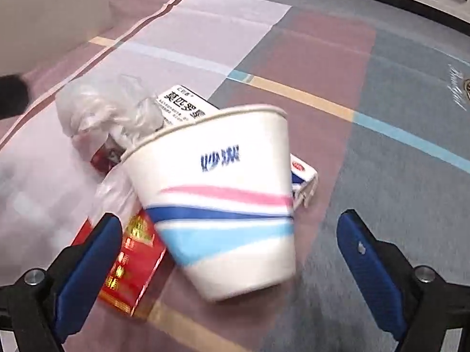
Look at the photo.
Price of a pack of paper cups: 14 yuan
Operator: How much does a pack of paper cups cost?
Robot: 14 yuan
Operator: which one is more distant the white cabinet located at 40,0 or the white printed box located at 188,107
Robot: white cabinet
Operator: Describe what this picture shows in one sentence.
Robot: A white paper cup with pink and blue stripes is seen between gripper fingers, with a red package, a clear plastic bag and white printed packaging behind it on a striped surface.
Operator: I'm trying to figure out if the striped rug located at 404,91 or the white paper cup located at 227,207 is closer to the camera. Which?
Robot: white paper cup
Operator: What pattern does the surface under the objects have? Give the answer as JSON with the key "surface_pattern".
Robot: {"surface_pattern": "striped"}
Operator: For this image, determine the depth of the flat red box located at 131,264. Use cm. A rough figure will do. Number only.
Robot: 14
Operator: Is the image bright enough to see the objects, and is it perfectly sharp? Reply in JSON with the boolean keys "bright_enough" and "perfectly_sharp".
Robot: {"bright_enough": true, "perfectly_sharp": false}
